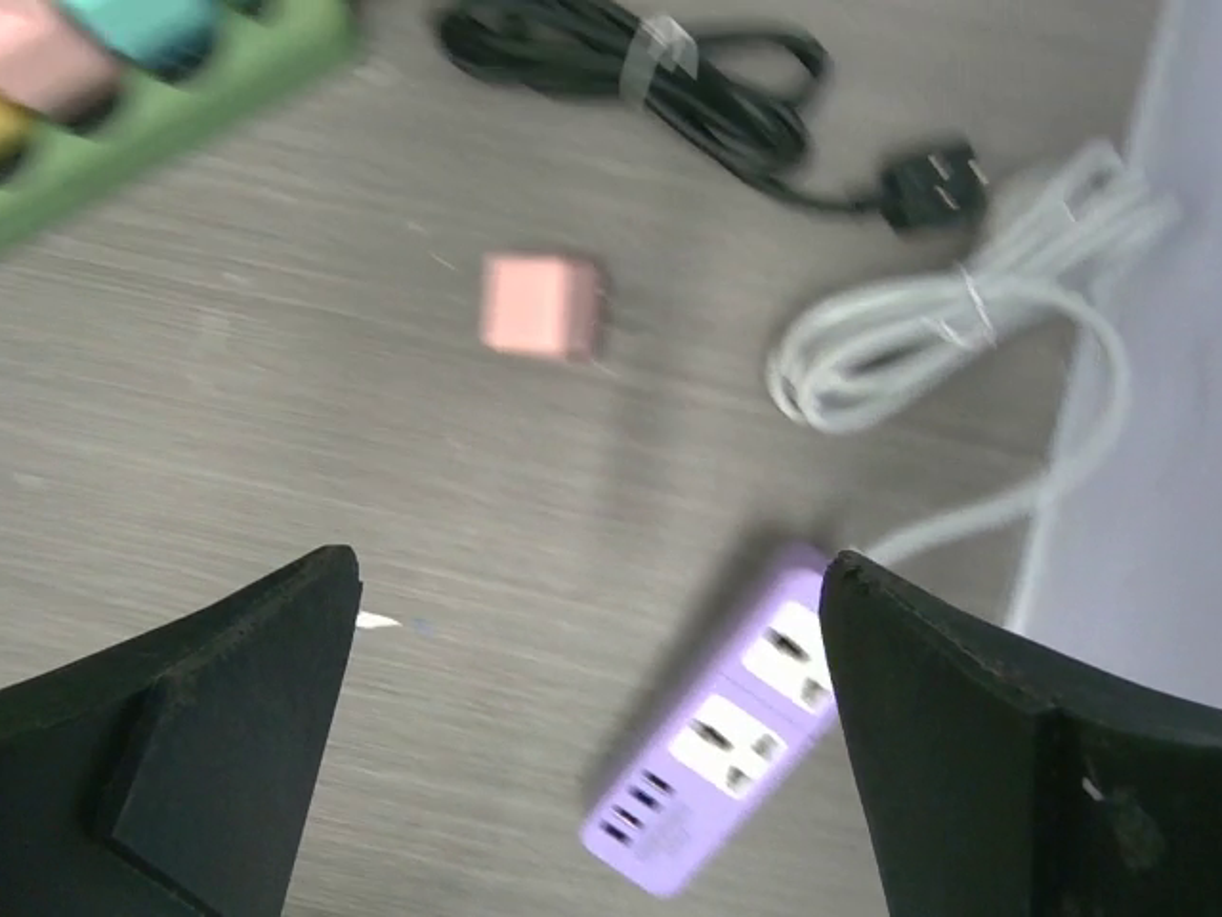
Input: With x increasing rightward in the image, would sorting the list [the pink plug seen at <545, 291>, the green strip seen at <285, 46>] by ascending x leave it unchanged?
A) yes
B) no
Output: B
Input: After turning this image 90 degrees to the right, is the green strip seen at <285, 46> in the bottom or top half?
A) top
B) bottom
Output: A
